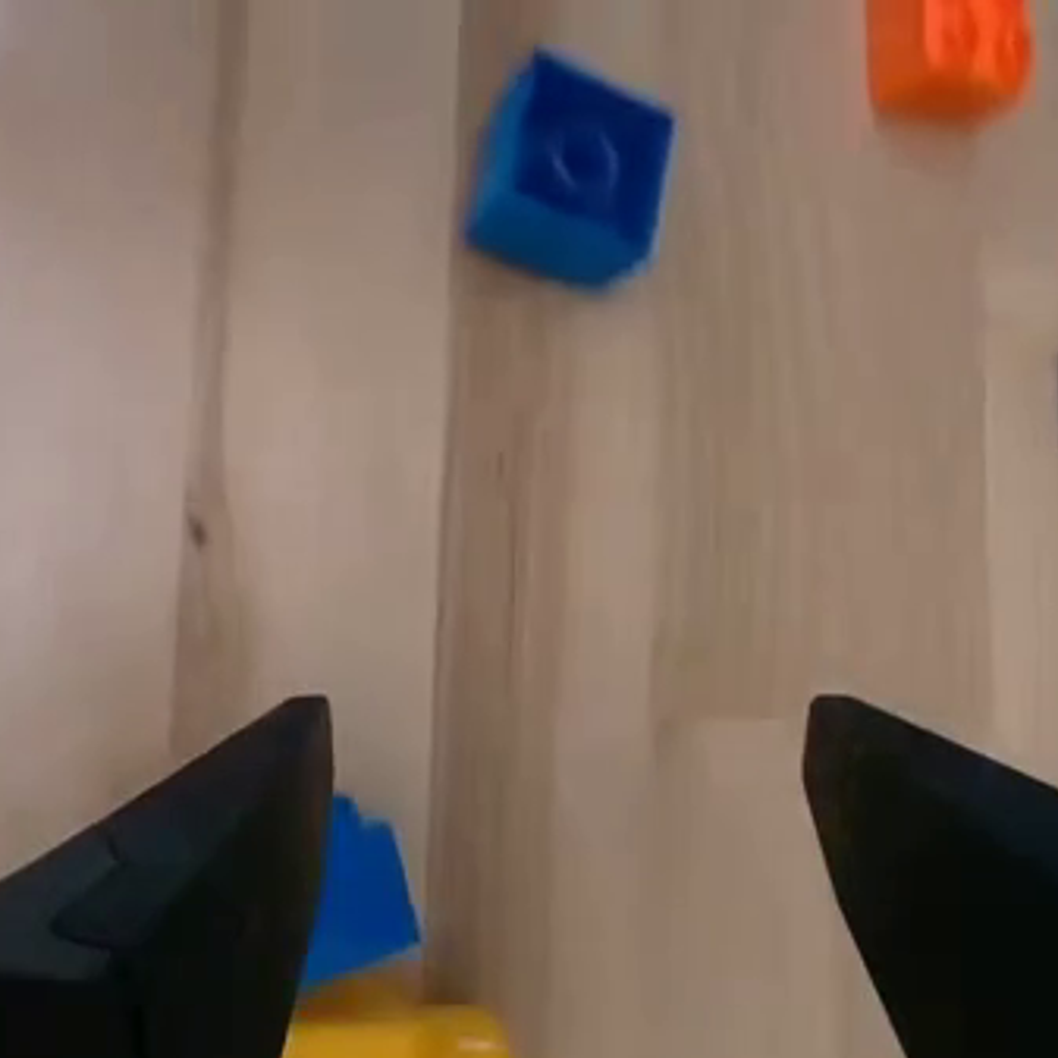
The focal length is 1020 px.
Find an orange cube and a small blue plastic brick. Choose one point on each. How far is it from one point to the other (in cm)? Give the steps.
Orange cube: at (949, 45), depth: about 22.9 cm
Small blue plastic brick: at (579, 139), depth: about 18.9 cm
Gap in the image plane: about 9.7 cm
Depth gap = 22.9 - 18.9 = 4.0 cm
Distance = sqrt(gap in the image plane^2 + depth gap^2) = sqrt(9.7^2 + 4.0^2) = 10.5 cm
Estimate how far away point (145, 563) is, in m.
0.17
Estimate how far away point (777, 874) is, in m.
0.21
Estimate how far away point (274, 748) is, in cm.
8.9
